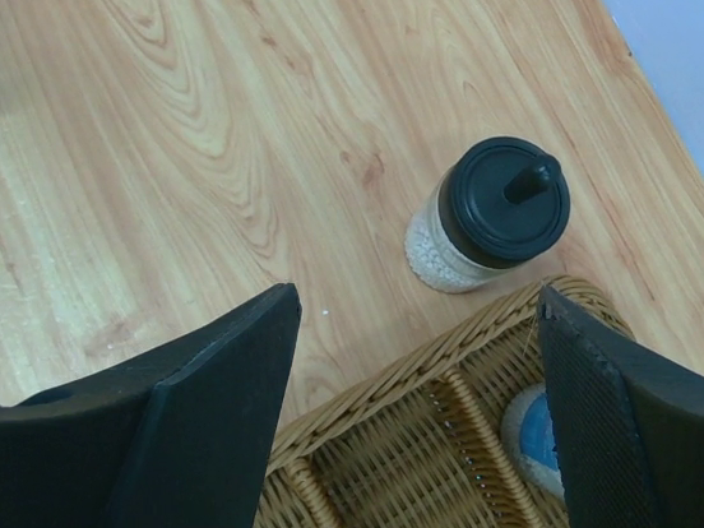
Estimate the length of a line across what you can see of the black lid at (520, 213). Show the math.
Physical span ~ 6.1 cm
Endpoints: (453, 169), (558, 239)
Span in pixels = sqrt((558 - 453)**2 + (239 - 169)**2) = 126 px
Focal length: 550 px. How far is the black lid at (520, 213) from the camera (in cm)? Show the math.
Depth = focal length * physical span / span in pixels = 550 * 6.1 / 126 = 26.6 cm
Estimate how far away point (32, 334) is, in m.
0.296
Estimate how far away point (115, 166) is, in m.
0.328
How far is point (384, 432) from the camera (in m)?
0.319
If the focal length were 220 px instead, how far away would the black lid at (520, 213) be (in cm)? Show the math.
Depth = focal length * physical span / span in pixels = 220 * 6.1 / 126 = 10.7 cm
